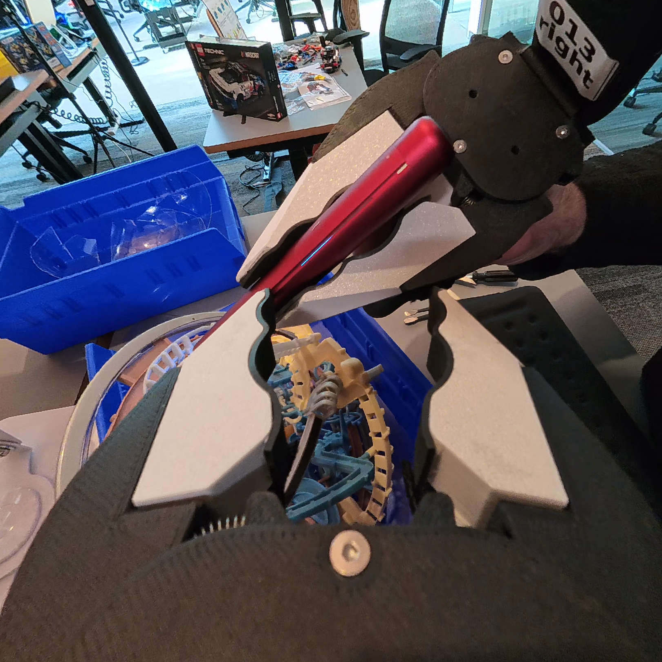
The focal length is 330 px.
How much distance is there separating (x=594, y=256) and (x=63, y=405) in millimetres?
527

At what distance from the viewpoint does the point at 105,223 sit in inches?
20.34

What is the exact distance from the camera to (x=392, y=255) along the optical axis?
0.463ft

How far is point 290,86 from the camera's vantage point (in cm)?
153.7

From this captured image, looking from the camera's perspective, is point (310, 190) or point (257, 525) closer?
point (257, 525)

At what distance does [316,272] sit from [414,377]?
0.122 meters

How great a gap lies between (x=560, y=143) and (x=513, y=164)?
0.068 ft

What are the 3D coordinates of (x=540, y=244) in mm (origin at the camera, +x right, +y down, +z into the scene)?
(116, -48, 172)

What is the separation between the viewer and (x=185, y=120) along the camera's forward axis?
3.227m

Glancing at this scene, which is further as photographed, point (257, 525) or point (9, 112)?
point (9, 112)

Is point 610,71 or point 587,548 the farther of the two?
point 610,71

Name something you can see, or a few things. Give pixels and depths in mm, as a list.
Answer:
- maze ball (330, 412): 180 mm
- small blue bin (368, 339): 280 mm
- larger blue bin (87, 293): 382 mm

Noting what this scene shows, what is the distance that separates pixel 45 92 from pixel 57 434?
115.73 inches

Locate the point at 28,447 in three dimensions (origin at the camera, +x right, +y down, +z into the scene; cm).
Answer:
(-30.6, 11.8, 36.2)

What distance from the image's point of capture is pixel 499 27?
3103 millimetres

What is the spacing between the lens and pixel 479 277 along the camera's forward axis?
37.8 centimetres

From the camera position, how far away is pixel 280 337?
20.8 centimetres

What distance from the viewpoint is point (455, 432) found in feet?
0.232
